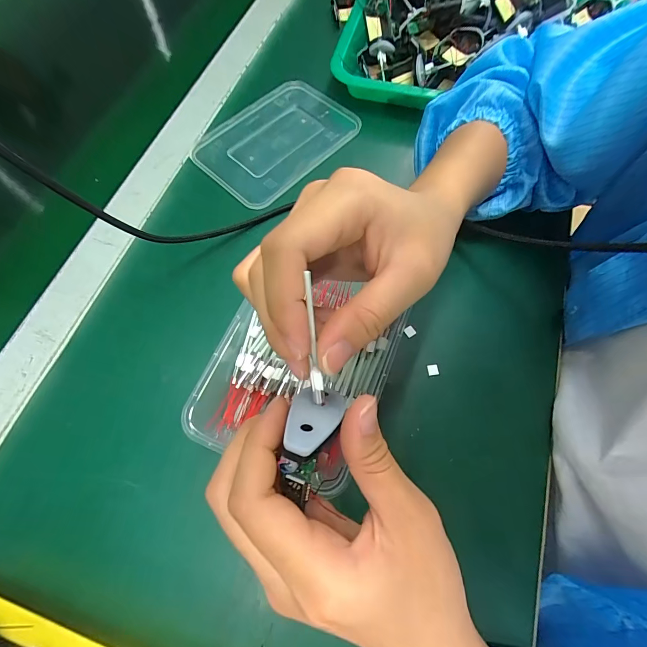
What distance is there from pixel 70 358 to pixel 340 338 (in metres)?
0.262

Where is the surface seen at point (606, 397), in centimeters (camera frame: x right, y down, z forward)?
(19.5, 5.1, 23.9)

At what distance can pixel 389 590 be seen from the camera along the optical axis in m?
0.121

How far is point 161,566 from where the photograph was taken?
231 millimetres

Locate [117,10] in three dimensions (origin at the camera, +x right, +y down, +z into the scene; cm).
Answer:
(-51.4, -78.1, 86.1)

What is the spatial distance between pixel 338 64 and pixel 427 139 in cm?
17.3

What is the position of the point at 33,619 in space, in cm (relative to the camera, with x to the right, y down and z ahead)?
(-16.5, 16.9, 19.7)

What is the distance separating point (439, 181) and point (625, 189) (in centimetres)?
13.2

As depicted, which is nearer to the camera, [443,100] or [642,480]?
[642,480]

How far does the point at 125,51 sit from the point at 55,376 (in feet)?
3.673

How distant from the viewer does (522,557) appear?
235mm

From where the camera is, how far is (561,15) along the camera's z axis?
13.62 inches

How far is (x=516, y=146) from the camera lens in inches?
10.26

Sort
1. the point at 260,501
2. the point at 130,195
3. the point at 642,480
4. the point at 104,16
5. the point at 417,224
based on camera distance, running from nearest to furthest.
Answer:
the point at 260,501 → the point at 417,224 → the point at 642,480 → the point at 130,195 → the point at 104,16

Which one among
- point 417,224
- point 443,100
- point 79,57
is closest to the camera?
point 417,224

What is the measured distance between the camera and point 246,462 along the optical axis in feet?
0.435

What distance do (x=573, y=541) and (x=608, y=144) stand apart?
271 millimetres

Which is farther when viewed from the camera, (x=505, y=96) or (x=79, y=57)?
(x=79, y=57)

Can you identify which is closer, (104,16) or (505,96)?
(505,96)

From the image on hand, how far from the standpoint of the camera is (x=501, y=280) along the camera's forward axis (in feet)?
1.018

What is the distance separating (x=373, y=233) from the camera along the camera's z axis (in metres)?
0.146

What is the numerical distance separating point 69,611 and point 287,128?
0.453 m

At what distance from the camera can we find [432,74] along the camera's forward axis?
37.1 cm
